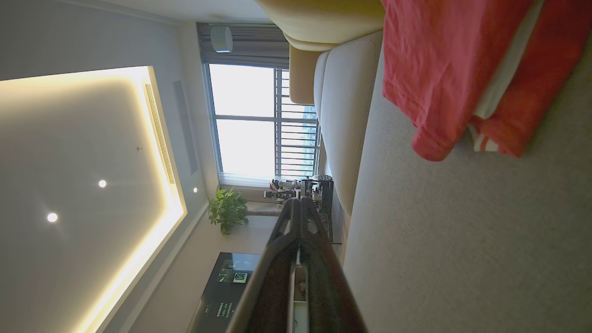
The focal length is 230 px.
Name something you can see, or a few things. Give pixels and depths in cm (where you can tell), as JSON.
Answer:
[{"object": "garment", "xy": [439, 69], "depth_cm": 14.6}, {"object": "potted plant", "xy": [227, 210], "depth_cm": 380.2}, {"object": "window", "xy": [249, 120]}]

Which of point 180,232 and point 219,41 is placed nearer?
point 219,41

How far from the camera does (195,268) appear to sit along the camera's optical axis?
10.602 ft

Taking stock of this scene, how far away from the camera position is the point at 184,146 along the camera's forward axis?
147.65 inches

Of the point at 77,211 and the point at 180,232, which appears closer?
the point at 77,211

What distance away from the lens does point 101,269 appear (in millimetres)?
2378

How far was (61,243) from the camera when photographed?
194.2 centimetres

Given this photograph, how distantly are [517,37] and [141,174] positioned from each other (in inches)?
139.32

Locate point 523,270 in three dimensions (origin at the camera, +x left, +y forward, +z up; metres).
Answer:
(-0.121, 0.116, -0.046)

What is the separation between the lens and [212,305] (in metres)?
2.724

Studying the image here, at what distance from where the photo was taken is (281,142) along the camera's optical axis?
14.246 feet

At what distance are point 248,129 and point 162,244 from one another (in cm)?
239.0

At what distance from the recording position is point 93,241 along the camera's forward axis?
2.268m

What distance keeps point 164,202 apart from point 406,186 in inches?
151.93

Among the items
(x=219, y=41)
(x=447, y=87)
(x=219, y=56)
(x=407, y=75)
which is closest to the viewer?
(x=447, y=87)

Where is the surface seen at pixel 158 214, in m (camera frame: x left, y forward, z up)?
(2.020, 3.304, -0.433)

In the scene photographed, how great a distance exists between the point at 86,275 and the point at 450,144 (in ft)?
10.331

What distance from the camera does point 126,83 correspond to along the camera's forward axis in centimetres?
260.1
